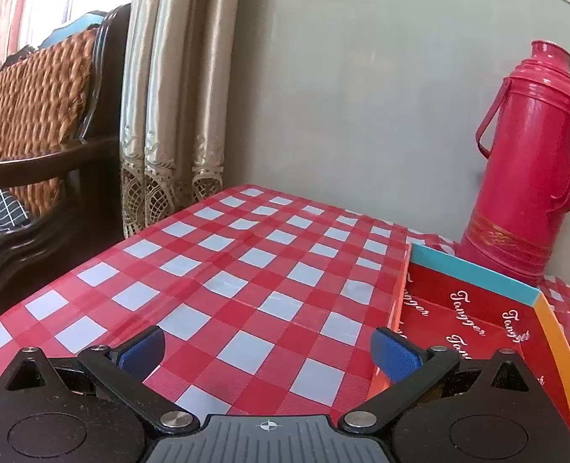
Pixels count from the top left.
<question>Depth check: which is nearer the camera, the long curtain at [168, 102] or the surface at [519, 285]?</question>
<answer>The surface at [519, 285]</answer>
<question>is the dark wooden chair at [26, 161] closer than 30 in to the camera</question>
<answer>Yes</answer>
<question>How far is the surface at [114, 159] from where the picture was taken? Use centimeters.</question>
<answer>57 cm</answer>
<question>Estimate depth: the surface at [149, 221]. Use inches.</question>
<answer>21 in</answer>
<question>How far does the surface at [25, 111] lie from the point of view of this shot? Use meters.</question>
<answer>0.60 m</answer>
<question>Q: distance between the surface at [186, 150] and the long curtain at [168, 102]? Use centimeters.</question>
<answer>10 cm</answer>
